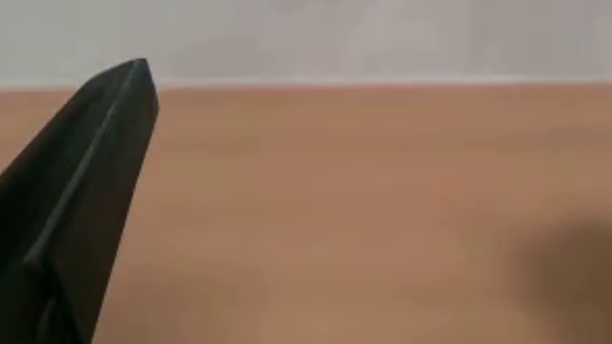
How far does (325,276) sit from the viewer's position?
62.6 centimetres

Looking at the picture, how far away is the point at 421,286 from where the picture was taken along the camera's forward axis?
2.010 feet

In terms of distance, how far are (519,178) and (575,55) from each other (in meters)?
0.243

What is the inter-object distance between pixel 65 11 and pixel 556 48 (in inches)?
24.34

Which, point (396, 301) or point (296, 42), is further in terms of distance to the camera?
point (296, 42)

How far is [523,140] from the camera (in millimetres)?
766

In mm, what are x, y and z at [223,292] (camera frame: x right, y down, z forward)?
(-70, 105, 615)

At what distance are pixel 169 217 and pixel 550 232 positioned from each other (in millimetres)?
375

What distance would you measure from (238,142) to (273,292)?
216mm

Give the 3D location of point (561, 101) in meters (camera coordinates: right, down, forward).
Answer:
(0.323, -0.089, 0.827)

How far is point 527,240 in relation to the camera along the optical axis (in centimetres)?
65.0

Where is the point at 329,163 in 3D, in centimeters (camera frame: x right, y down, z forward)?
(2.8, -1.1, 74.1)

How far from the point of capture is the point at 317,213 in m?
0.684

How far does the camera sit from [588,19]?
819mm

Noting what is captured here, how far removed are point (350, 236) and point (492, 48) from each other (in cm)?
35.2

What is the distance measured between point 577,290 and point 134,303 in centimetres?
39.2

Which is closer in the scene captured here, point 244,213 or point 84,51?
point 244,213

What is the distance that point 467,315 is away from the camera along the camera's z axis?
589mm

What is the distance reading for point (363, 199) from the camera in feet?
2.291

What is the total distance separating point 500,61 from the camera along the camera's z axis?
0.864 m

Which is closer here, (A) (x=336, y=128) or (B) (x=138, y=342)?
(B) (x=138, y=342)
